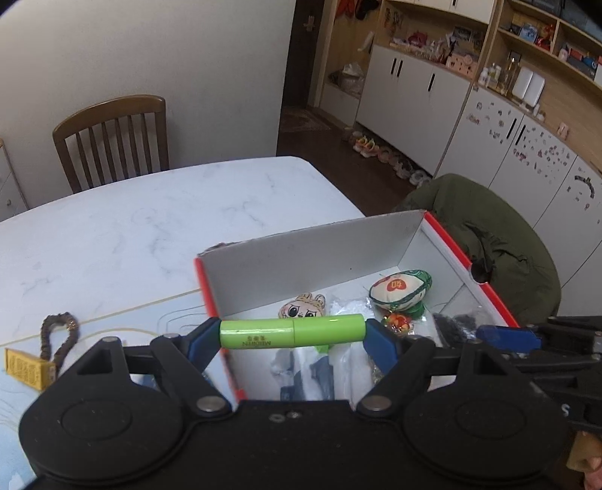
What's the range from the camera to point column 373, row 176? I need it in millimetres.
2062 mm

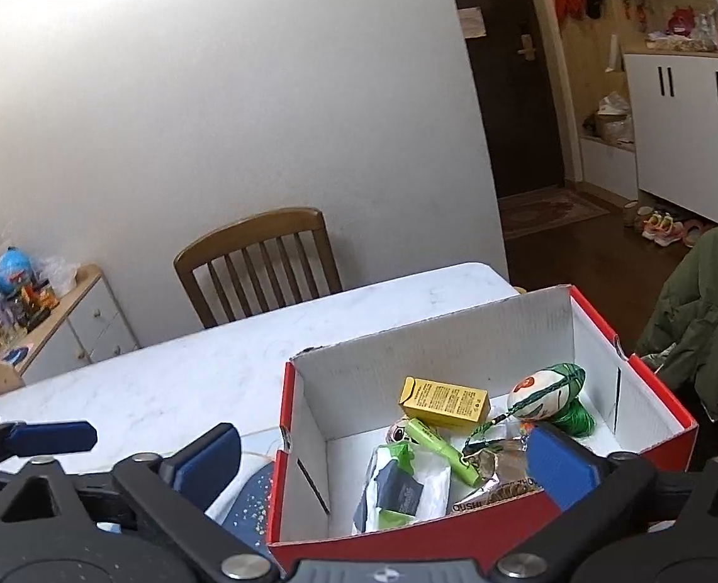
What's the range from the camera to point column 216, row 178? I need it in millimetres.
1317 mm

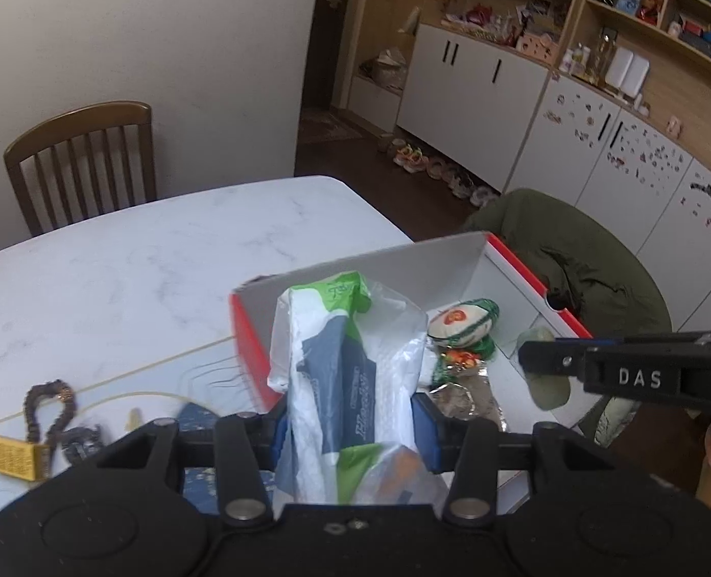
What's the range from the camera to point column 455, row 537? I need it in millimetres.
51 mm

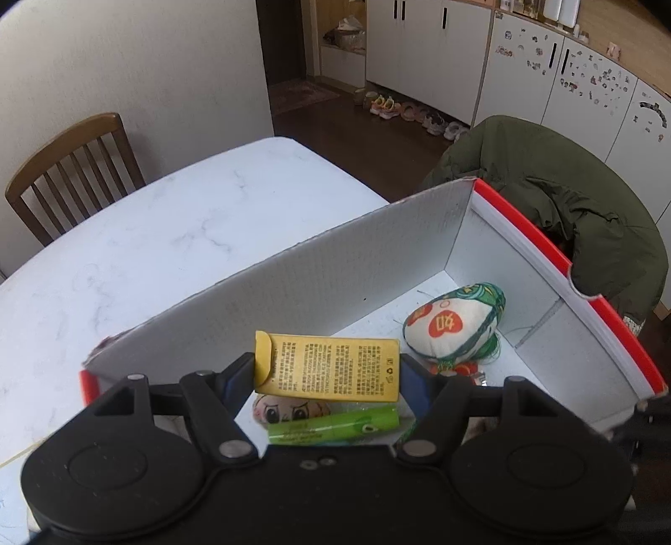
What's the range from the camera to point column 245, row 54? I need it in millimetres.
850 mm

